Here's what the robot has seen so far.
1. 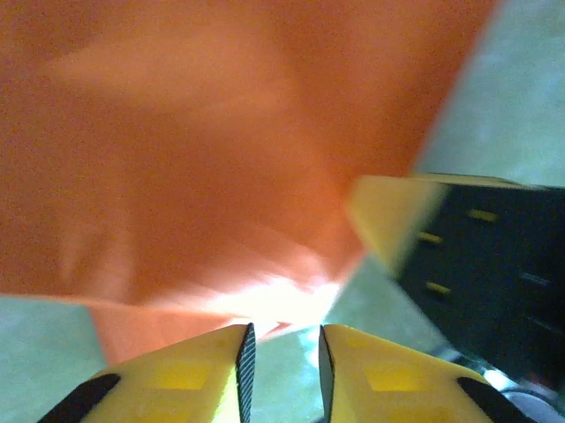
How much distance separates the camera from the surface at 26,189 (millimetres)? 103 millimetres
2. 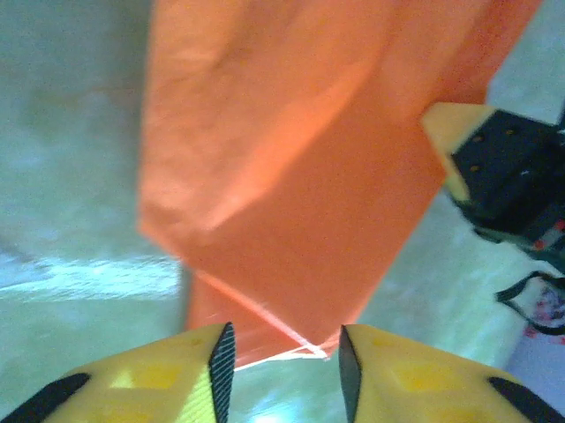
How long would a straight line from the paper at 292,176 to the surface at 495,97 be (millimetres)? 200 millimetres
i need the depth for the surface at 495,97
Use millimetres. 279 millimetres
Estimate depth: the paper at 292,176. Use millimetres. 196 millimetres
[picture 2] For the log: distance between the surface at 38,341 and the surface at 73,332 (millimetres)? 14 millimetres
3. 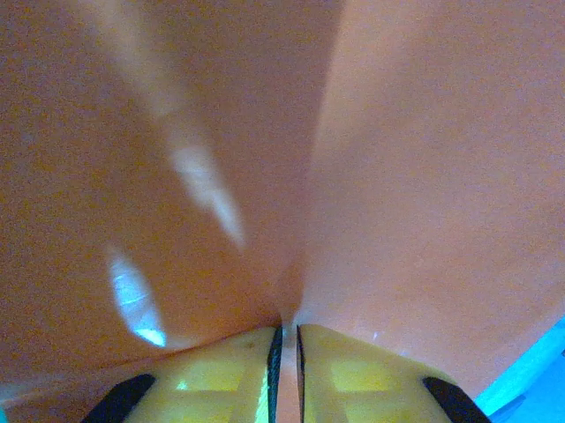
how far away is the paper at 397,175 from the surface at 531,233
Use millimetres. 105 millimetres
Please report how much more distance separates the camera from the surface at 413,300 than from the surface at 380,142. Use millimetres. 47 millimetres
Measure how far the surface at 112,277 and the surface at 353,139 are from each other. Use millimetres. 53 millimetres
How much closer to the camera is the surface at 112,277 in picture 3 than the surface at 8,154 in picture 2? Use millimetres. 63 millimetres
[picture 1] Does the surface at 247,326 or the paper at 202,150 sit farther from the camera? The paper at 202,150
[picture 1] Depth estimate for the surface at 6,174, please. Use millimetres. 99 millimetres
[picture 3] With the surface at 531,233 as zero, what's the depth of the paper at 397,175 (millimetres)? -65 millimetres
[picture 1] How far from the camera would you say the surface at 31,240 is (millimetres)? 109 millimetres
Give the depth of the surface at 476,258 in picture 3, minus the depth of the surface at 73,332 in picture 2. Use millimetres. -28 millimetres
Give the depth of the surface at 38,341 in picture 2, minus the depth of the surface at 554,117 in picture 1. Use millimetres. -120 millimetres
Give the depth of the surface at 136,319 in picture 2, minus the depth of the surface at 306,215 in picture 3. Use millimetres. 98 millimetres
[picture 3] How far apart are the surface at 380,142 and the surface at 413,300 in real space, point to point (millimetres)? 71 millimetres
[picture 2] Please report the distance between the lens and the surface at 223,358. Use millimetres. 82 millimetres
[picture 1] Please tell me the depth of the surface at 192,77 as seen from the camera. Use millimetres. 116 millimetres
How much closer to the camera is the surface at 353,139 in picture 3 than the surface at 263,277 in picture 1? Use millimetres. 96 millimetres
